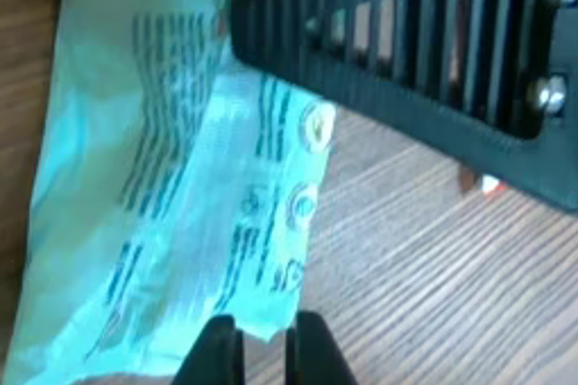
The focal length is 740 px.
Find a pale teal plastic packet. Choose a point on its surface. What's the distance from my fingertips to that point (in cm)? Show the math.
Where the fingertips would meet: at (262, 353), depth ≈ 9.5 cm
Pale teal plastic packet: at (184, 150), depth ≈ 15.2 cm
Ahead = object depth − fingertip depth = 15.2 − 9.5 = 5.7 cm
Right of the fingertips ≈ -1.7 cm
Down from the fingertips ≈ -2.2 cm
Straight-line distance = √(ahead² + right² + down²) = √(5.7² + (-1.7)² + (-2.2)²) = 6.3 cm
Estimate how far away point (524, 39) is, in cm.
14.1
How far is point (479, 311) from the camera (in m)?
0.314
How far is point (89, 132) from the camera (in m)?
0.154
